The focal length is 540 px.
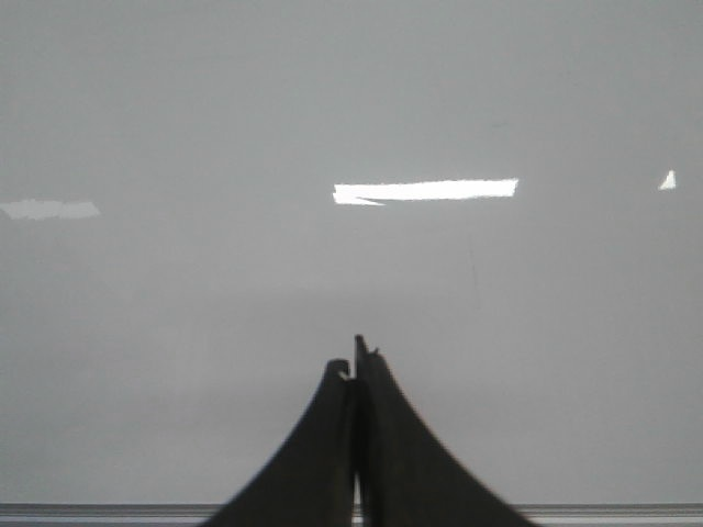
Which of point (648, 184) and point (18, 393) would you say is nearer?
point (648, 184)

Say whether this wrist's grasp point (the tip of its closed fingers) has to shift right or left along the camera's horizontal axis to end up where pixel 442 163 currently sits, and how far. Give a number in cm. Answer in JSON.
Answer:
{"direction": "right", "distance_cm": 5.8}

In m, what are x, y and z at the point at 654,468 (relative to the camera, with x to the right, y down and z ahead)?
(0.200, 0.142, 0.355)

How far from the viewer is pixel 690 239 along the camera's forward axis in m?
0.346

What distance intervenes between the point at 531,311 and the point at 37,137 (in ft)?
1.146

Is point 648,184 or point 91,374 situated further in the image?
point 91,374

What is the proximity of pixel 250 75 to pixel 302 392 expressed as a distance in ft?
0.700

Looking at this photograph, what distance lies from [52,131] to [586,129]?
35.2 cm

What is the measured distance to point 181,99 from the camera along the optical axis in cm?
36.1

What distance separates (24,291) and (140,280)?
0.082 metres

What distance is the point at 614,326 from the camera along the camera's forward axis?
1.151ft

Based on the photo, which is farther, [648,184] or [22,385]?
[22,385]

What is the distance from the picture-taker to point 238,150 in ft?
1.178

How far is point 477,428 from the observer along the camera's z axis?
0.358 m

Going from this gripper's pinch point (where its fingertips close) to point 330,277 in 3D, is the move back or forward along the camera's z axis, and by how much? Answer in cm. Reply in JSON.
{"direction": "forward", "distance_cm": 24.2}

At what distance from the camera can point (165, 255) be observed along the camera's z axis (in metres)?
0.366

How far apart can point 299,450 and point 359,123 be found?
0.297 meters

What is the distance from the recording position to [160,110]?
0.362 meters

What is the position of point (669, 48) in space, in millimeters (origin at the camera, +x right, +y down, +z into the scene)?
(201, -126, 341)

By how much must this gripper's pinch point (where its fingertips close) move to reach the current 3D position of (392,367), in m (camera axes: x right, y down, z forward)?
(0.027, 0.045, 0.243)

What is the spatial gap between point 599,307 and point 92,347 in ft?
1.109

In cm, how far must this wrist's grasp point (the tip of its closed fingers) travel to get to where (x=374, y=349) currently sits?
24.5

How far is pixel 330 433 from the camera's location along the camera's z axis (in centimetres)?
8.3

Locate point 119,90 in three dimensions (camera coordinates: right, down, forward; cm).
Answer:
(-15.3, -10.7, 36.4)

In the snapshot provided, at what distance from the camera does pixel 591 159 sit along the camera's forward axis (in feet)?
1.137
